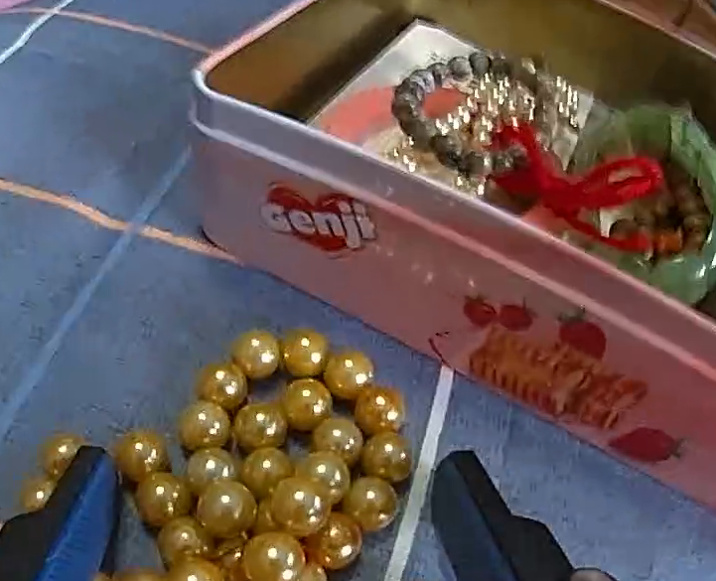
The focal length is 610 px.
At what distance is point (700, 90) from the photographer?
0.200 m

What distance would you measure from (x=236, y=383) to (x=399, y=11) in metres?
0.172

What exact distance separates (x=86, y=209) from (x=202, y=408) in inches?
3.01

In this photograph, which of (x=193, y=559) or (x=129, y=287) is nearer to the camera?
(x=193, y=559)

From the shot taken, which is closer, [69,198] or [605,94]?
[69,198]

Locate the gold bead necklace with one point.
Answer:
[298,532]

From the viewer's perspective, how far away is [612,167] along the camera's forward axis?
0.488 feet

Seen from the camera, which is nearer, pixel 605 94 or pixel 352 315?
pixel 352 315

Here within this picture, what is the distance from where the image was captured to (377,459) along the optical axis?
120mm

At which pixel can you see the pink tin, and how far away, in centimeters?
(516,314), 12.2 centimeters

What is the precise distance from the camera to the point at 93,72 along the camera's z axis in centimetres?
19.3

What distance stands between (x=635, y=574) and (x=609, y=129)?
13.0 centimetres

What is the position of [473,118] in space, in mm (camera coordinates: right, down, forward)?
(36, -52, 179)

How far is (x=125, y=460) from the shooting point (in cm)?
11.4

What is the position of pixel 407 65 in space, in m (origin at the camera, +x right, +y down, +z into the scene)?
(0.020, -0.083, 0.216)

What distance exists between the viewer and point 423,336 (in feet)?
0.459

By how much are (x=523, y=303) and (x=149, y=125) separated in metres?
0.130

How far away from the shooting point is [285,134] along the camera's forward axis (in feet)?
0.402

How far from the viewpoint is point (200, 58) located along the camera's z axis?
0.677 feet
